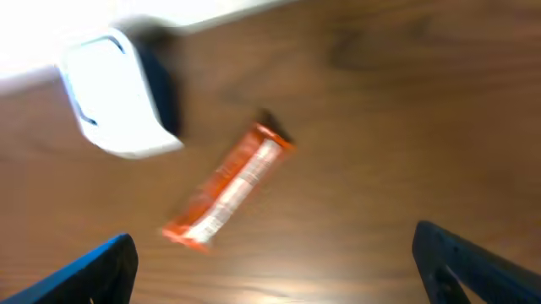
Q: If the arm must grab whichever item is horizontally nearer the left edge of the image, which does it take, the white box-shaped barcode scanner or the long orange foil-wrapped snack bar?
A: The white box-shaped barcode scanner.
Q: In a Cartesian frame with y pointing up over the image, would subtracting the y of the white box-shaped barcode scanner from the y of the long orange foil-wrapped snack bar give a positive or negative number?
A: Negative.
Q: Which would survive longer if the image were gradually cropped from the left: the white box-shaped barcode scanner or the long orange foil-wrapped snack bar?
A: The long orange foil-wrapped snack bar.
Q: Ranking the objects by how close they appear to the image's bottom edge, closest first, does the long orange foil-wrapped snack bar rank above the white box-shaped barcode scanner?
A: Yes.
